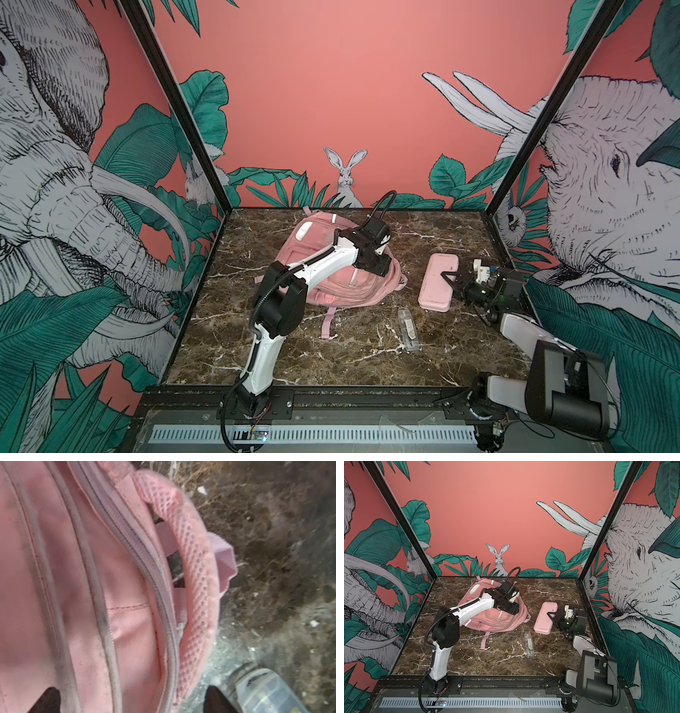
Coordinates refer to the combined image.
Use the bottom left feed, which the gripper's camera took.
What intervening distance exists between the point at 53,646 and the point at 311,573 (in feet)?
0.764

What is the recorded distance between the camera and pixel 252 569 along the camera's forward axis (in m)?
0.227

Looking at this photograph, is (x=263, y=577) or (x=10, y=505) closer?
(x=10, y=505)

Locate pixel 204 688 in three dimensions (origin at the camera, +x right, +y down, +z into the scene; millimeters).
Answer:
(28, 78, 223)

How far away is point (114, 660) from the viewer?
141 mm

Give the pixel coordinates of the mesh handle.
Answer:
(196,576)

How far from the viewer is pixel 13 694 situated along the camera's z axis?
111 millimetres

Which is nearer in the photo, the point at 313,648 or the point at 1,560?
the point at 1,560

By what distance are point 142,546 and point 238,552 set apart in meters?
0.119

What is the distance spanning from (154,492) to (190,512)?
22mm

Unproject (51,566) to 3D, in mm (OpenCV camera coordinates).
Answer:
(-59, -10, 116)

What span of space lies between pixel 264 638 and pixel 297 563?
70 mm

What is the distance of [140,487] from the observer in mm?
133

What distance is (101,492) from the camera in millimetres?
122

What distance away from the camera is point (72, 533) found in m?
0.124

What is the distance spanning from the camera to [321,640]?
0.858ft

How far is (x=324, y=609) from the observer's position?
0.259 metres

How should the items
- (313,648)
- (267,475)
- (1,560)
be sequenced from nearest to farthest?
(1,560) < (267,475) < (313,648)
